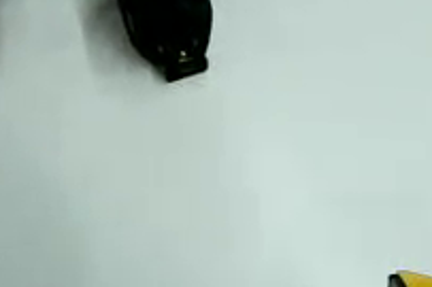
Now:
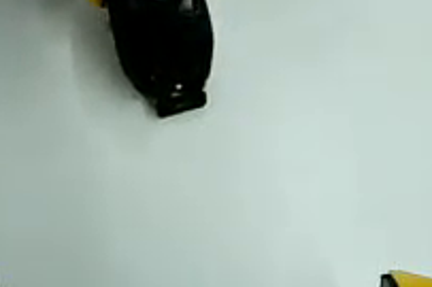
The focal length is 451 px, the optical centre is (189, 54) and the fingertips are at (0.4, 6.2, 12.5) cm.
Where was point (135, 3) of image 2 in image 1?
out of view
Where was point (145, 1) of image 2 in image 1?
out of view
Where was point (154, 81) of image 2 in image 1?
[161, 52]
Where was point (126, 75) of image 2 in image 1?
[134, 47]
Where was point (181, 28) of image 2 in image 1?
[185, 4]
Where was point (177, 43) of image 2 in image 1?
[181, 18]
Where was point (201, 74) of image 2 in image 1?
[201, 44]
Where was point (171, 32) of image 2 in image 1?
[177, 7]
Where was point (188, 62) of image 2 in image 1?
[190, 35]
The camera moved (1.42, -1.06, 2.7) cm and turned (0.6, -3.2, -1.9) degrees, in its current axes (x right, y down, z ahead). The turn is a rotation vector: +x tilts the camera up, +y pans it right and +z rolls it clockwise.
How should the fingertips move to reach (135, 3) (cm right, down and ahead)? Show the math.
Same point in image 1: out of view, so can't triangulate
Depth: about 19.3 cm
Right of the camera = (x - centre x) * depth / focal length = (135 - 189) * 19.3 / 451 = -2.3 cm
Down from the camera = (y - centre y) * depth / focal length = (3 - 54) * 19.3 / 451 = -2.2 cm
Offset = (right, down, depth) - fingertips = (-2.3, -2.2, 19.3) - (0.4, 6.2, 12.5) = (-2.7, -8.4, 6.8) cm
Would closing now pinch that exact spot? no
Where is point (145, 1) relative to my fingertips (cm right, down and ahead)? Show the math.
Same point in image 1: out of view, so can't triangulate
Depth: about 19.0 cm
Right of the camera = (x - centre x) * depth / focal length = (145 - 189) * 19.0 / 451 = -1.9 cm
Down from the camera = (y - centre y) * depth / focal length = (1 - 54) * 19.0 / 451 = -2.2 cm
Offset = (right, down, depth) - fingertips = (-1.9, -2.2, 19.0) - (0.4, 6.2, 12.5) = (-2.3, -8.4, 6.5) cm
Would closing now pinch that exact spot? no
